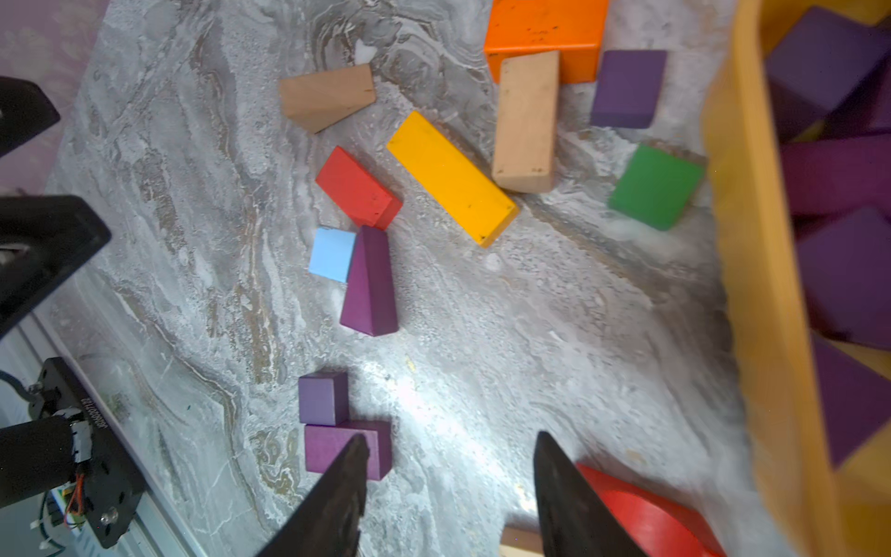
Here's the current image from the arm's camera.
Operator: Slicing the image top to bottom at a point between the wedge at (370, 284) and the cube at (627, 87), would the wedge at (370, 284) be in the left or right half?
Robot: Left.
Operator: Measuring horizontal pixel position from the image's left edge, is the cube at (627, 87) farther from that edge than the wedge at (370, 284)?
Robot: Yes.
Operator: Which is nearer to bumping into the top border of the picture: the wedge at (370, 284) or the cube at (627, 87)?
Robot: The cube.
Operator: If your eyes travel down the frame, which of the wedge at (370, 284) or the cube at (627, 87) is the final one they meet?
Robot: The wedge.
